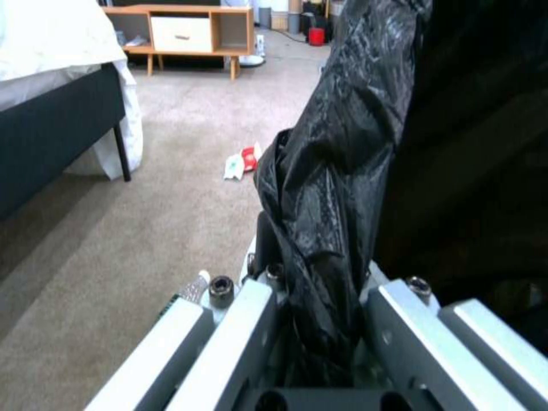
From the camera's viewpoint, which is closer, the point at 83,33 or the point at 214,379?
the point at 214,379

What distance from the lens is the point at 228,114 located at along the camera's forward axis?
1689 mm

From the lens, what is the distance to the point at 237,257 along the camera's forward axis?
831 mm

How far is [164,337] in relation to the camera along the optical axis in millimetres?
73

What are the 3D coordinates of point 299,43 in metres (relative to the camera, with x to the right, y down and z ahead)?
(0.333, -1.633, 3.774)

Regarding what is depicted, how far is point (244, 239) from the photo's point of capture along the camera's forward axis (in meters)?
0.883

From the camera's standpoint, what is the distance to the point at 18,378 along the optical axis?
0.560m

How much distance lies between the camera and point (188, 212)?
0.979m

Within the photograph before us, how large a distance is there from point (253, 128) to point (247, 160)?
1.310 ft

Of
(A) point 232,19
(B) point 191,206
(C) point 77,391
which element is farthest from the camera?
(A) point 232,19

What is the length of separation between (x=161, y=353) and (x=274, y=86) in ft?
7.257

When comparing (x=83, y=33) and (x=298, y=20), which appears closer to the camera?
(x=83, y=33)

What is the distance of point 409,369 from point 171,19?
2.489 m

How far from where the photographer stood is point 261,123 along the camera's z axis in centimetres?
159.8

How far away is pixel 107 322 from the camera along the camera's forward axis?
0.657 m

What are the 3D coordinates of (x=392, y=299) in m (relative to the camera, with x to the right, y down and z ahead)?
(0.035, 0.021, 0.082)

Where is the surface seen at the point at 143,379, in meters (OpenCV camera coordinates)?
(-0.030, 0.030, 0.063)

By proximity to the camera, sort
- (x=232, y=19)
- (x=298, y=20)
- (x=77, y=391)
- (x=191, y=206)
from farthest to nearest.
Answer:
(x=298, y=20)
(x=232, y=19)
(x=191, y=206)
(x=77, y=391)

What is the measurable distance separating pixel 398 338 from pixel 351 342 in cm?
1.7

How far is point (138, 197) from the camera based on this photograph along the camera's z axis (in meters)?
1.032

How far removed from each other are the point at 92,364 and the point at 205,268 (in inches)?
12.10

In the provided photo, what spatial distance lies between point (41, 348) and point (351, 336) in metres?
0.777

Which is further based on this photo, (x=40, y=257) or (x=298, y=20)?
(x=298, y=20)
